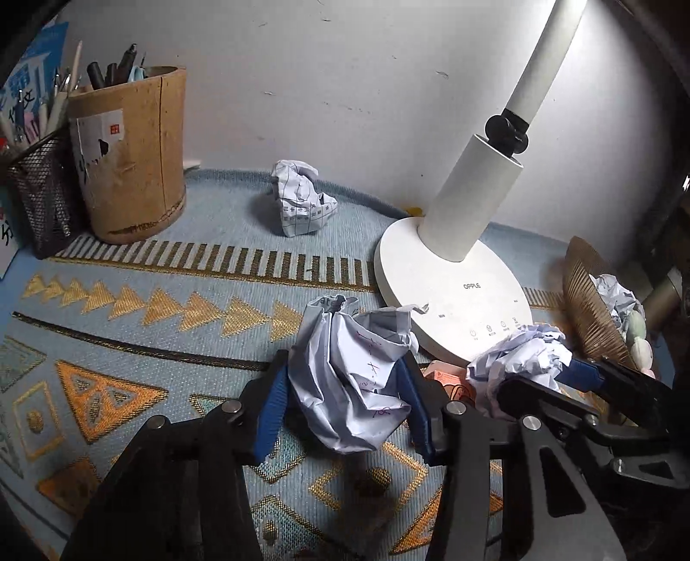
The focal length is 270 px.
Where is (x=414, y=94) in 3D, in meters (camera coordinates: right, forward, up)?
(0.061, 0.174, 0.163)

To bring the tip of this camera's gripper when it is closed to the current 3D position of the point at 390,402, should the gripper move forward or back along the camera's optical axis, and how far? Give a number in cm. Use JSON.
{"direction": "back", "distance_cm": 4.0}

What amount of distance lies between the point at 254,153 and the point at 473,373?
240 mm

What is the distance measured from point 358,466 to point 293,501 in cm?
3.7

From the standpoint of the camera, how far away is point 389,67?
156 mm

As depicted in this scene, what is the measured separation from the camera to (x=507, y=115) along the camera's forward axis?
126mm

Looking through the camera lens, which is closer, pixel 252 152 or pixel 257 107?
pixel 257 107

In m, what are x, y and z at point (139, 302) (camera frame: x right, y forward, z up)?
(-0.125, 0.130, -0.009)

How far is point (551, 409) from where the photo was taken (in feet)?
0.239

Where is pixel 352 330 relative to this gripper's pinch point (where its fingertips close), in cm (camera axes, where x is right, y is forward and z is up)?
(0.4, -3.1, 1.9)

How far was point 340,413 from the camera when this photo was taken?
0.088 metres

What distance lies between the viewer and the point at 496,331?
0.173m

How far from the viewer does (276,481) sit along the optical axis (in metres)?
0.096

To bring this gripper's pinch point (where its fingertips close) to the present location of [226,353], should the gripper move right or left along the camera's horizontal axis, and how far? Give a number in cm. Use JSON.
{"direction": "left", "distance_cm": 6.2}

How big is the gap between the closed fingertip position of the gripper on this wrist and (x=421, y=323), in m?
0.059

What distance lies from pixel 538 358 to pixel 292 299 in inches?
5.60

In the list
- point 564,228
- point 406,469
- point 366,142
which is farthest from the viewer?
point 564,228

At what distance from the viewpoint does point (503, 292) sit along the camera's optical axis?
20.7 cm

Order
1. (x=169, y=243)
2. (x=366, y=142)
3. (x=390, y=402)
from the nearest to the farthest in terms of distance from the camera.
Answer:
(x=390, y=402), (x=169, y=243), (x=366, y=142)

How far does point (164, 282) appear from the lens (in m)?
0.144

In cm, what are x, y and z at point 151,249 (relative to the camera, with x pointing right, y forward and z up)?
(-13.9, 15.6, 2.9)

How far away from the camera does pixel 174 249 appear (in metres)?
0.162

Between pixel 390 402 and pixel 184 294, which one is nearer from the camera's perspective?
pixel 390 402

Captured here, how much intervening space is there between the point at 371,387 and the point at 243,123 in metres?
0.221

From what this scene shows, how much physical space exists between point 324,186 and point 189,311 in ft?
0.549

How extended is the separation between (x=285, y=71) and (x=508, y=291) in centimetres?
26.9

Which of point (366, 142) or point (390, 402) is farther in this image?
point (366, 142)
